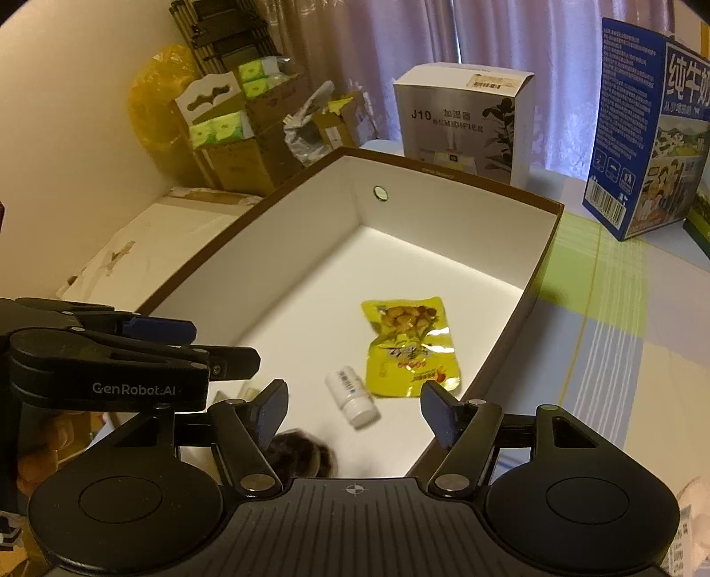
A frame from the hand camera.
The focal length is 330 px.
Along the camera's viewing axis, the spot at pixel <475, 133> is 28.3 cm out.
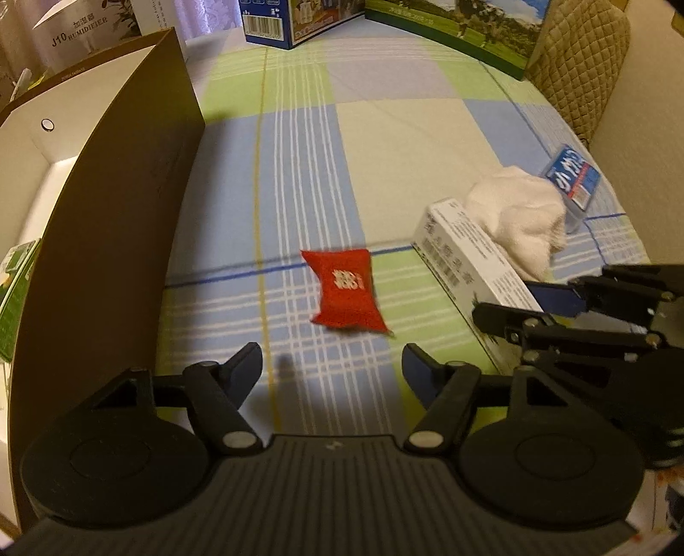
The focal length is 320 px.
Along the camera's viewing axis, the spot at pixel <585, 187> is 21.0 cm out.
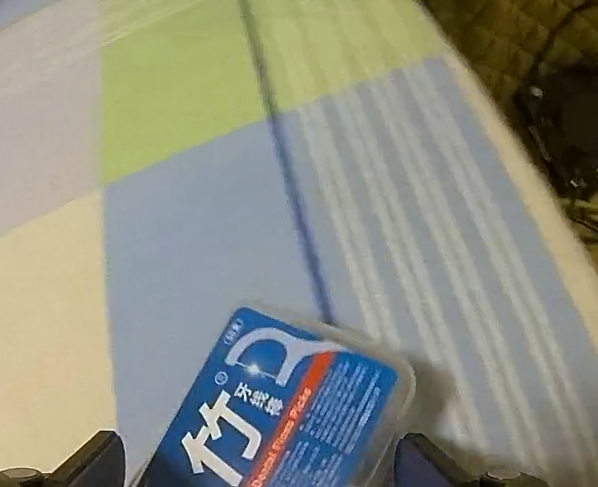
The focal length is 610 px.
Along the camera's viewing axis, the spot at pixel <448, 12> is 44.9 cm out.
